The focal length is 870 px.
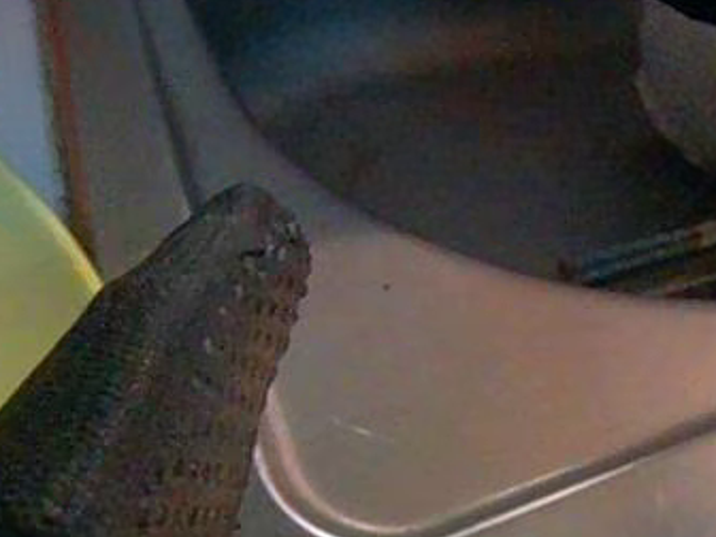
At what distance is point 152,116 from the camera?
0.20 m

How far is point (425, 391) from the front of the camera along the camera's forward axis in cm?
14.9

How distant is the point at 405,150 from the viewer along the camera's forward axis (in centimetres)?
43.9

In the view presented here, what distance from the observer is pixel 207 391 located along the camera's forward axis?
0.255 feet

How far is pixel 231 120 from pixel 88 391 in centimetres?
13.6

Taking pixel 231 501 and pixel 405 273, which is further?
pixel 405 273

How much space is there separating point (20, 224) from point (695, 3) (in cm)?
21.9

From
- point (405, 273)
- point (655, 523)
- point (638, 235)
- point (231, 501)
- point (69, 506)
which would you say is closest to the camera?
point (69, 506)

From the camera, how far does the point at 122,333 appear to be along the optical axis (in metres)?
0.07

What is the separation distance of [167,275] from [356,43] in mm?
413

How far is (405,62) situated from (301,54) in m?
0.06

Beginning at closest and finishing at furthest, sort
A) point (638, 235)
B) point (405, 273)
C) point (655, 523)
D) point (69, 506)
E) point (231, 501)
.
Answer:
point (69, 506) → point (231, 501) → point (655, 523) → point (405, 273) → point (638, 235)

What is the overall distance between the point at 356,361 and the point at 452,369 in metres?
0.02

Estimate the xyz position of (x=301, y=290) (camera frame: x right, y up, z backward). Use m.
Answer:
(-0.006, -0.003, -0.101)

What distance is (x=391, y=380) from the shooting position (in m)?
0.15

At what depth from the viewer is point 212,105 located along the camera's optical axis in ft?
0.66

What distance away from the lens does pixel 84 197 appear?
179mm

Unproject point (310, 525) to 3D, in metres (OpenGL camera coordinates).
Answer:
(-0.006, -0.037, -0.132)

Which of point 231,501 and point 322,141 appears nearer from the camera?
point 231,501

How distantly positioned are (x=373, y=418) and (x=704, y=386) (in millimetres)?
59

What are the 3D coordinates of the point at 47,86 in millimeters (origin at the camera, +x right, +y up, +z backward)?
(-70, 42, -205)

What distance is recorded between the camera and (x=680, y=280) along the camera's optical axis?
1.163 feet

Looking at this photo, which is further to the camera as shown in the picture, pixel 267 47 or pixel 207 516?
pixel 267 47
